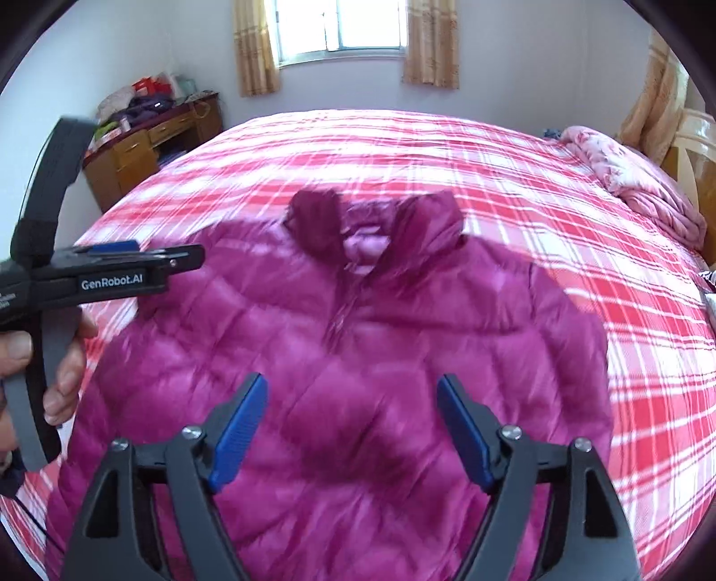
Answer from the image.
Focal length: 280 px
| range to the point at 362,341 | 19.4 cm |
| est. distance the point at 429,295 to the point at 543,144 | 98.5 cm |
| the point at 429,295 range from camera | 20.2 cm |
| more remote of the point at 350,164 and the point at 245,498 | The point at 350,164 |
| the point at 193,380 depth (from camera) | 16.5 cm |
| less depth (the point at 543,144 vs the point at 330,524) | The point at 330,524 |
